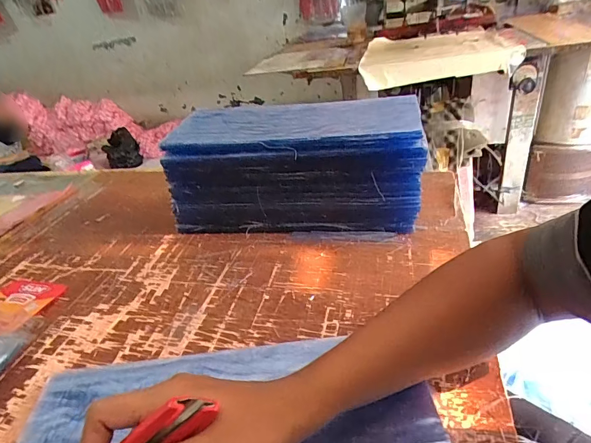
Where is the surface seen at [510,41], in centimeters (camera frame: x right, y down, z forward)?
(85.9, -71.5, 158.1)

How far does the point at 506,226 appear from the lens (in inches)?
81.98

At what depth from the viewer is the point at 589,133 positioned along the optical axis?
6.406 feet

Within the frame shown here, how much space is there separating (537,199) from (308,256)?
201.2 cm

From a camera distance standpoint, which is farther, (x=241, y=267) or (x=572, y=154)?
(x=572, y=154)

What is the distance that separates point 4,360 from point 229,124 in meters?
0.424

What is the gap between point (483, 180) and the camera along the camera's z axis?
2261mm

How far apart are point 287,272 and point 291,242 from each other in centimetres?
7.1

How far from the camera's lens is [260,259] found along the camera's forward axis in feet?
1.858

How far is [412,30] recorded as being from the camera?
178.8 cm

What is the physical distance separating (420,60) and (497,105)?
23.06 inches

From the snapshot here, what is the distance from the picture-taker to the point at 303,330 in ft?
1.465

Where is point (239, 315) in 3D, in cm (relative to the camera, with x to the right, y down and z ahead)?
(-6.8, 11.3, 47.8)

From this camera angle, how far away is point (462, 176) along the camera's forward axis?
168.8 centimetres

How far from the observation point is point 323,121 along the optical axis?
1.926 ft

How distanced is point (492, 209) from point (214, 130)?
73.09 inches

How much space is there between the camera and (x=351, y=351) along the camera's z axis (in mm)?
311

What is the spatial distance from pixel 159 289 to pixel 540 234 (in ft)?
1.474

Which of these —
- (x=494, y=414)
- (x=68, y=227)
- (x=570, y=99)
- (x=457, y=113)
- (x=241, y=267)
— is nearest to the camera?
(x=494, y=414)

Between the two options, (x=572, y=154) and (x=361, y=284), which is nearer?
(x=361, y=284)

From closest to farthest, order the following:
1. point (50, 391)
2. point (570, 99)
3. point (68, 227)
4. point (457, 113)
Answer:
point (50, 391), point (68, 227), point (457, 113), point (570, 99)

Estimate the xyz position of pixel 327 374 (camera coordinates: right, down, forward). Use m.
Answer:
(0.024, 0.116, 0.299)

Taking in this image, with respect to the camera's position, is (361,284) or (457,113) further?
(457,113)
